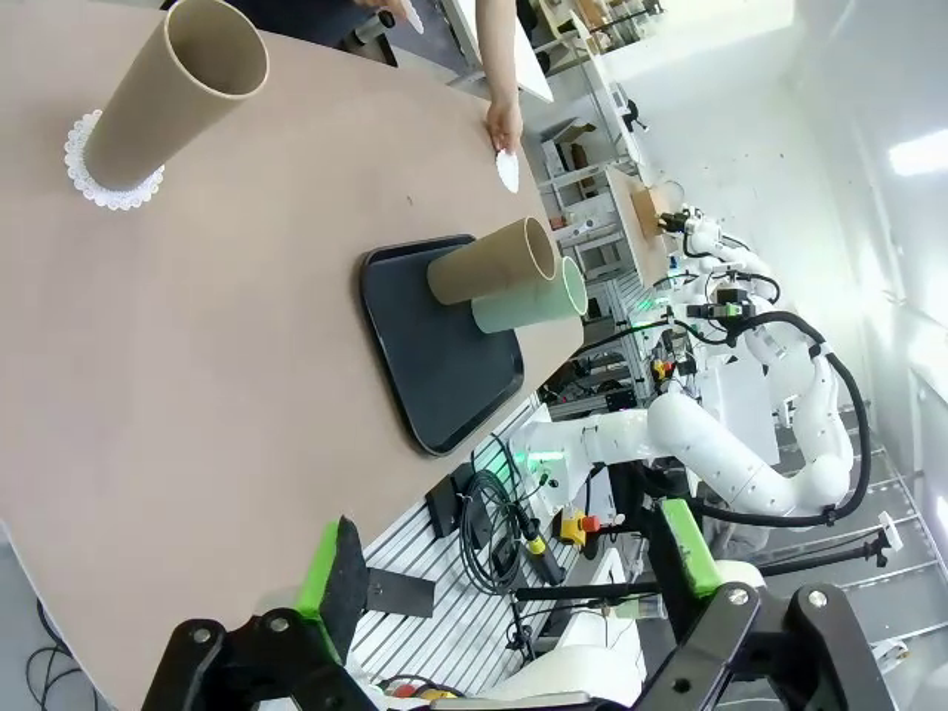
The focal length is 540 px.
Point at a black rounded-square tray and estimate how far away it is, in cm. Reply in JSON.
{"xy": [452, 371], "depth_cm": 72.4}
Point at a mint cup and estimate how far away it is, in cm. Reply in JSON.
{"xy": [554, 299], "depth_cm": 72.8}
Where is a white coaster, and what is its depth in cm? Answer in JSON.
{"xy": [107, 199], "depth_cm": 34.5}
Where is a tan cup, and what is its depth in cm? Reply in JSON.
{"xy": [202, 62], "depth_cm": 31.9}
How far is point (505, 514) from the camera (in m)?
1.035
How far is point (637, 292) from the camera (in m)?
2.648
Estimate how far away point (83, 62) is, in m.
0.326
